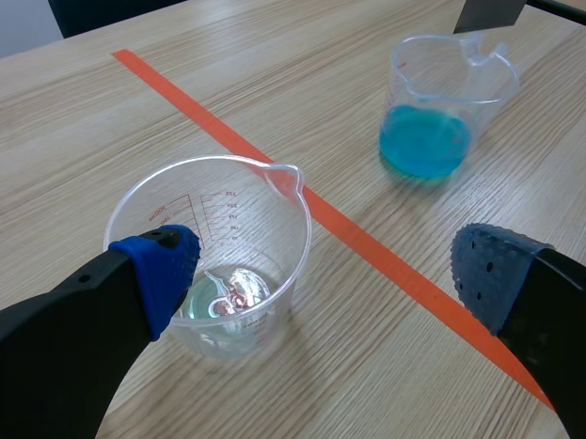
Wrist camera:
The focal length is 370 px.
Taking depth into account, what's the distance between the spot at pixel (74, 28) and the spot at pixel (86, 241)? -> roughly 345 millimeters
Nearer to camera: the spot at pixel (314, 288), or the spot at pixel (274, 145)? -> the spot at pixel (314, 288)
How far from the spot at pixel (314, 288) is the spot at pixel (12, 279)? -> roughly 200 millimeters
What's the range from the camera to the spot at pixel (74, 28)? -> roughly 463 millimeters
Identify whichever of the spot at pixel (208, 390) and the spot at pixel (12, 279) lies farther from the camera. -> the spot at pixel (12, 279)
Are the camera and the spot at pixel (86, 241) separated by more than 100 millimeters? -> yep
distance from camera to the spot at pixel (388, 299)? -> roughly 244 millimeters
